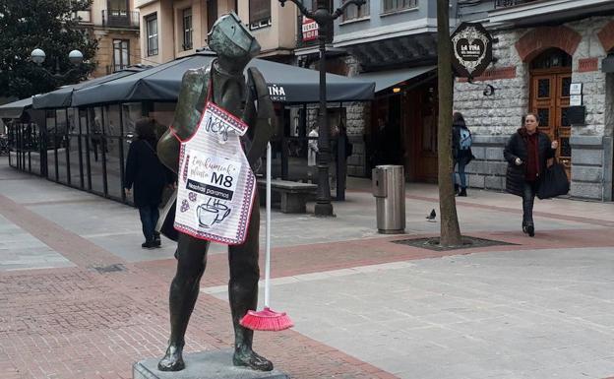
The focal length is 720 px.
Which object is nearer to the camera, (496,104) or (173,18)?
(496,104)

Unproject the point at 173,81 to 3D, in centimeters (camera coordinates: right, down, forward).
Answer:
(-238, -193, 1284)

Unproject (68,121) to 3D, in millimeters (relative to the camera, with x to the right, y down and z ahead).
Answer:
(-6743, -1919, 20359)

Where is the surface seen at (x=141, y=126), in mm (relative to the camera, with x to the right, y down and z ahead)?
(-2325, -883, 10102)

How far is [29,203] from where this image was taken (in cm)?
1565

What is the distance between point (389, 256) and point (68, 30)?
33.2 m

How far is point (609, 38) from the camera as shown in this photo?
1441 centimetres

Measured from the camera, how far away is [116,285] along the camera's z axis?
764cm

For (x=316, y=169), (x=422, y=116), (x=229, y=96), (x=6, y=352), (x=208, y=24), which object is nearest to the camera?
(x=229, y=96)

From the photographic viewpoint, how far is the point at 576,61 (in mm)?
15117

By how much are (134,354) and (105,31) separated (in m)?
50.9

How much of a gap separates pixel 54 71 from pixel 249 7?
636 inches

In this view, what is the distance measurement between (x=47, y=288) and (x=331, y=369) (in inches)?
156

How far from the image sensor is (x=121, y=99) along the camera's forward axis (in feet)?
42.3

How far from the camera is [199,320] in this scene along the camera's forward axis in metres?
6.14

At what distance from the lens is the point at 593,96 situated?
48.5 ft

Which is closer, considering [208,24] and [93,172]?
[93,172]

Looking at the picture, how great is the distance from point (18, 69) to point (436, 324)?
3581cm

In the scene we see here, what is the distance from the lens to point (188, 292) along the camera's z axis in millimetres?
4203

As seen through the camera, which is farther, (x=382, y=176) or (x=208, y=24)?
(x=208, y=24)

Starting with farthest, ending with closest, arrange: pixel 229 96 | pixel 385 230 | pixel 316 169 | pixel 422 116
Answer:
pixel 422 116 → pixel 316 169 → pixel 385 230 → pixel 229 96

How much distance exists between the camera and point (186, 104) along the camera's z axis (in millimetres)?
4062

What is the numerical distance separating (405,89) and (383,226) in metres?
9.22
